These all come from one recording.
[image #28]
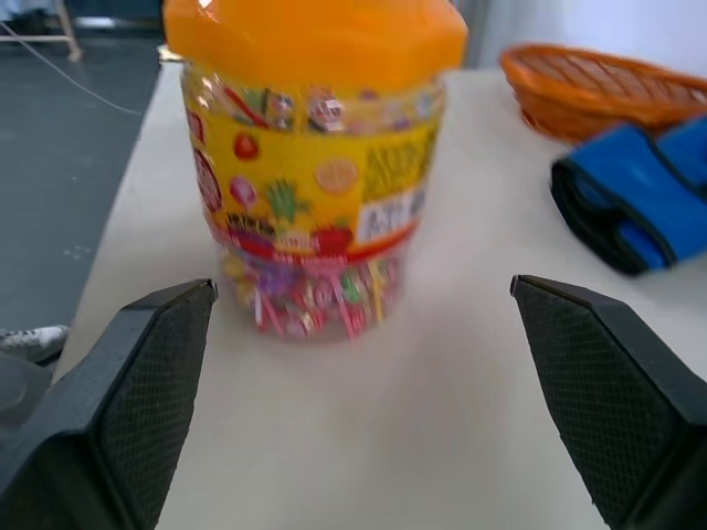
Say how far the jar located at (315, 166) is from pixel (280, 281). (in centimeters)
7.4
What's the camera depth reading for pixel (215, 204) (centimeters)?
22.2
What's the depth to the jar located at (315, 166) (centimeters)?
18.5
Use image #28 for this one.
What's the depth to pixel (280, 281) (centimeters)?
23.5
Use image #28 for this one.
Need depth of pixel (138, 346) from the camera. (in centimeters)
6.6
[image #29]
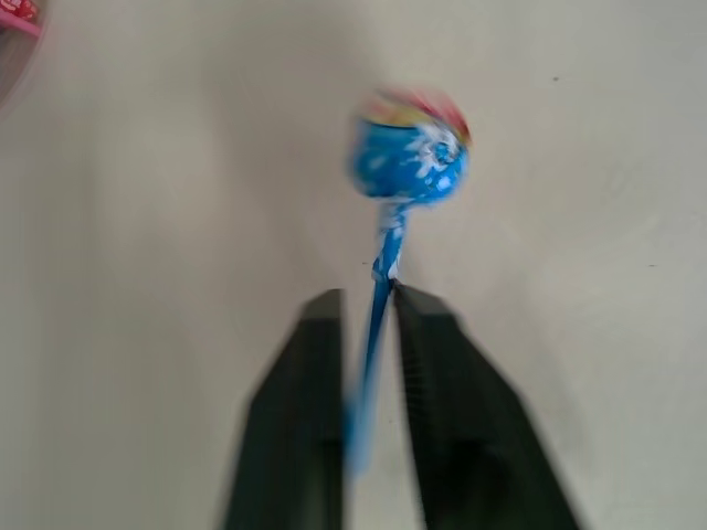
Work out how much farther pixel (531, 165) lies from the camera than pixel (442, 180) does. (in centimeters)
2.3
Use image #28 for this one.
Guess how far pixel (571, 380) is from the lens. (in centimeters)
7.8
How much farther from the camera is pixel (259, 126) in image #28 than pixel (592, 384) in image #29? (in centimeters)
6.9
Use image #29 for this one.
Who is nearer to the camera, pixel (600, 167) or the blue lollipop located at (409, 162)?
blue lollipop located at (409, 162)
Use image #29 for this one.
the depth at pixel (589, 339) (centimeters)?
11.2
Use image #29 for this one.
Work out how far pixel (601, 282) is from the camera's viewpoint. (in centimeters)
11.5
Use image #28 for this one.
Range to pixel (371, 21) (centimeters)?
15.5
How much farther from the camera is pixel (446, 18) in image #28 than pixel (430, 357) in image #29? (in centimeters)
10.1
